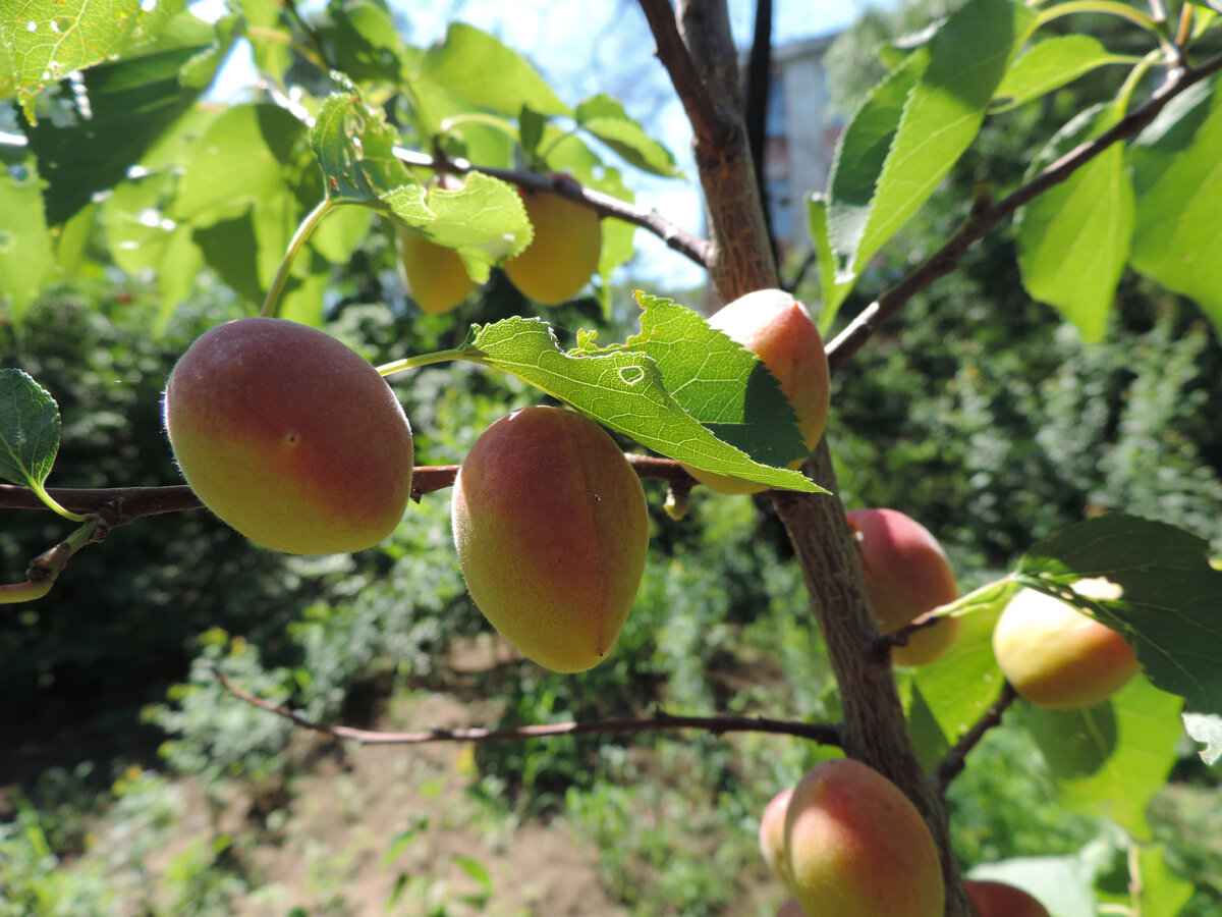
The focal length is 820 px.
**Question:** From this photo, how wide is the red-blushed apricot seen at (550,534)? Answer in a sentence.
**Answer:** The red-blushed apricot seen at (550,534) is approximately 34 millimetres in width.

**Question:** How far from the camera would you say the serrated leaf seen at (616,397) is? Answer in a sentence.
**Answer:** The serrated leaf seen at (616,397) lies at roughly 134 millimetres from the camera.

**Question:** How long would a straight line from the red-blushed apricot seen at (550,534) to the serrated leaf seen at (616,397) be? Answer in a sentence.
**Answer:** The red-blushed apricot seen at (550,534) and the serrated leaf seen at (616,397) sit about 27 millimetres from each other.

